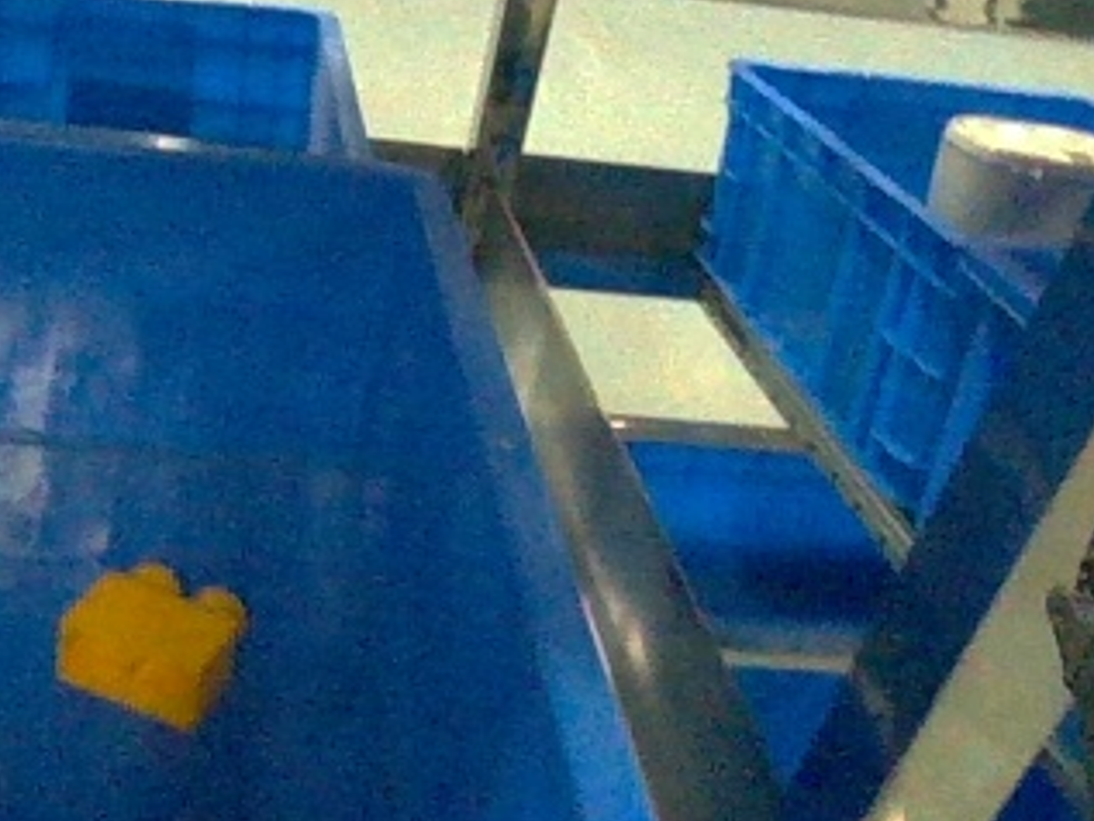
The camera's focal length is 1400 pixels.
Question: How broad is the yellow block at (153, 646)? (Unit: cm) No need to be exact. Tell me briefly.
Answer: The yellow block at (153, 646) has a width of 7 centimeters.

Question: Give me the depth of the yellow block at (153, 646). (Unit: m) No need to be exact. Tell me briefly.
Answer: The distance between the lens and the yellow block at (153, 646) is 0.56 meters.

